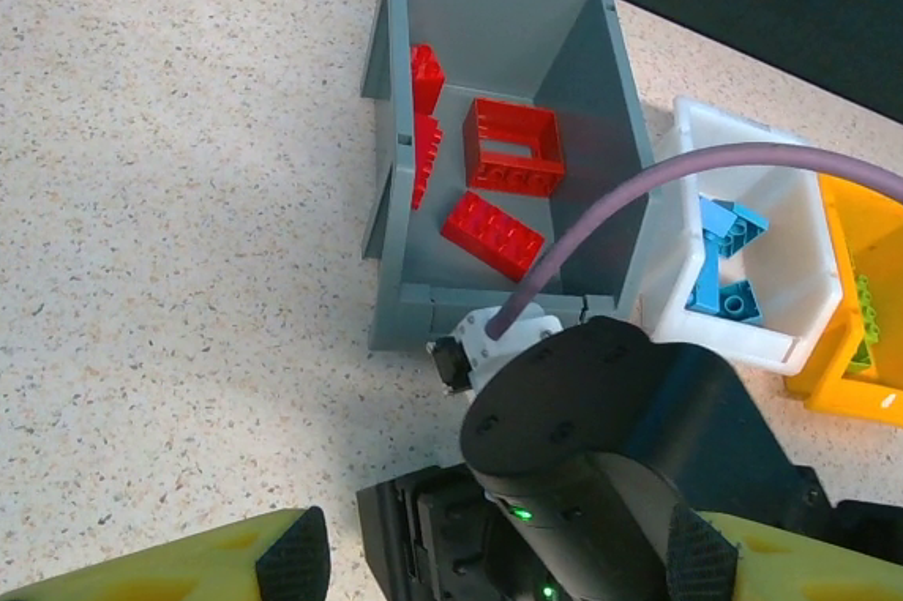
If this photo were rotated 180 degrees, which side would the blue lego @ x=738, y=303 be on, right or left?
left
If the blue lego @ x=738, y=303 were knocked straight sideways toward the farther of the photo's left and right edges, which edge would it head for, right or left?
left
